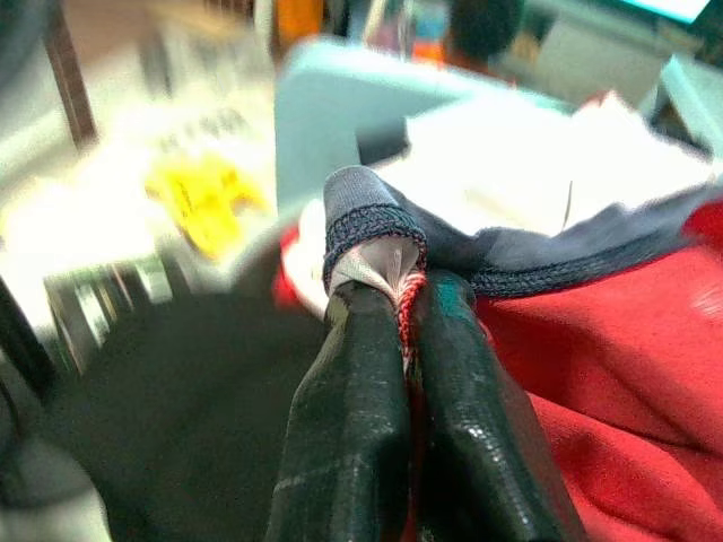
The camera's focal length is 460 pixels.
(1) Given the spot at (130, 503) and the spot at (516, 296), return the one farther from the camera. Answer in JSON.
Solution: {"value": "spot at (130, 503)"}
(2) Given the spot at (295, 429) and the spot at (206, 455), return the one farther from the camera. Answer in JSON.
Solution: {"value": "spot at (206, 455)"}
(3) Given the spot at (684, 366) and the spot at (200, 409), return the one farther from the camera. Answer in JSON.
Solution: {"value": "spot at (200, 409)"}
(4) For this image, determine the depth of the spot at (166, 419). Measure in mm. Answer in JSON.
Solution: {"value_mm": 201}
